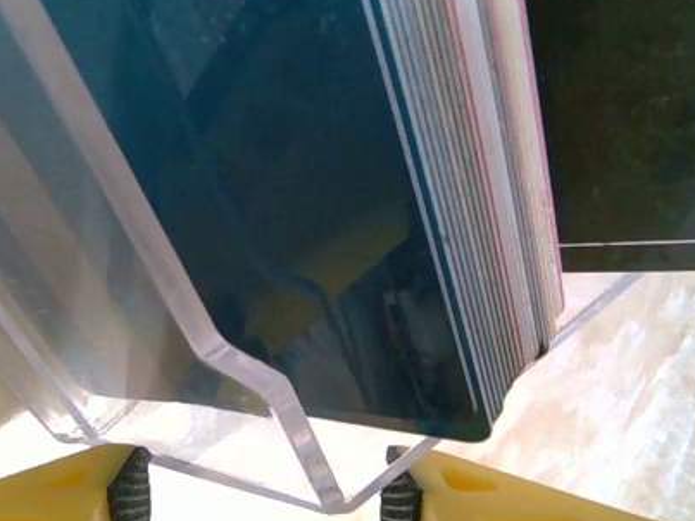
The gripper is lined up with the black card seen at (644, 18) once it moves 3.4 cm to the right and 6.2 cm up.
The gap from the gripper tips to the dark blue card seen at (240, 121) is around 5.9 cm.
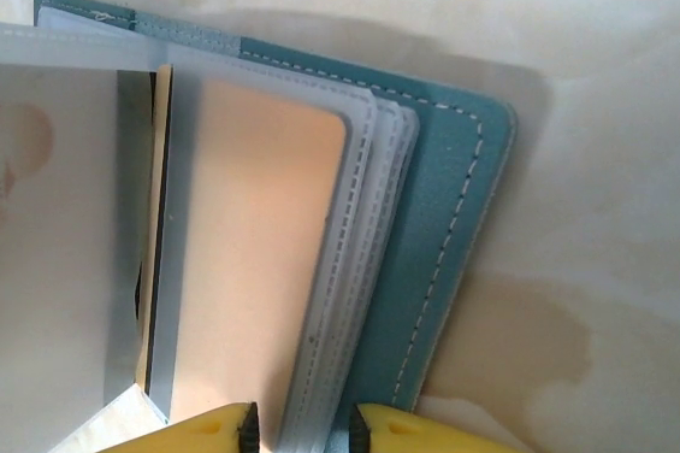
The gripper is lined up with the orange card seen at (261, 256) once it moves 0.9 cm to the left and 3.0 cm up.
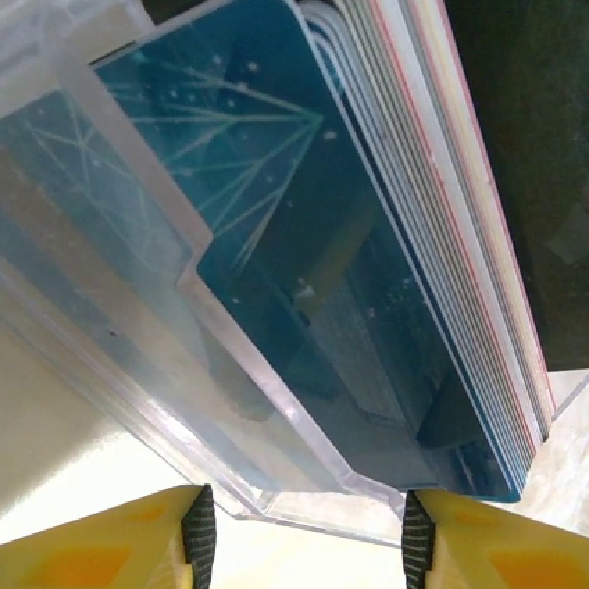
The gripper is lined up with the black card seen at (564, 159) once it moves 3.4 cm to the right and 5.9 cm up.
